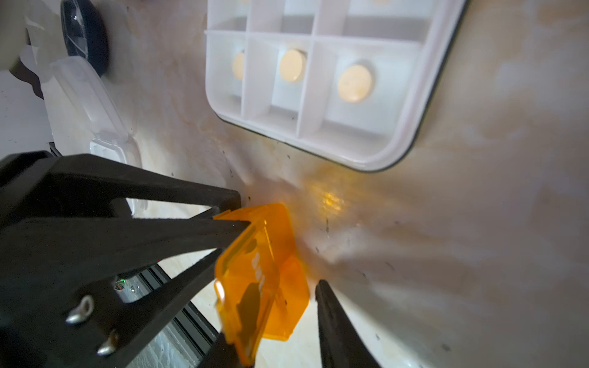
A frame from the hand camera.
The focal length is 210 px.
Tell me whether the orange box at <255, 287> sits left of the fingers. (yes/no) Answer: yes
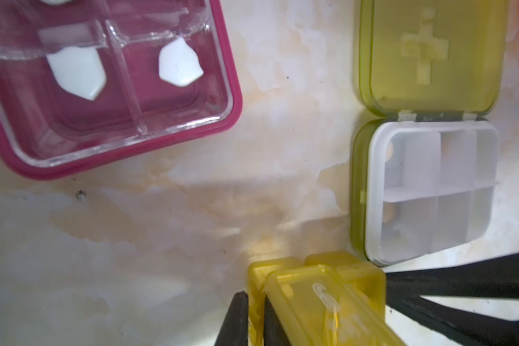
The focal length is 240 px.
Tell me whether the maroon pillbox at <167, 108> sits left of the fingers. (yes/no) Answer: yes
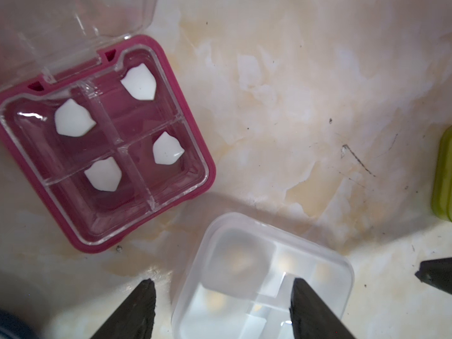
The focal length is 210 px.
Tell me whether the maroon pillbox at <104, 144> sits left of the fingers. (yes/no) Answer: yes
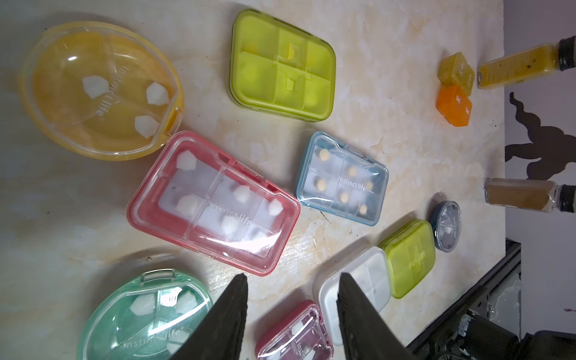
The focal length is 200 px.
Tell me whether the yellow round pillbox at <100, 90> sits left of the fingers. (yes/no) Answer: yes
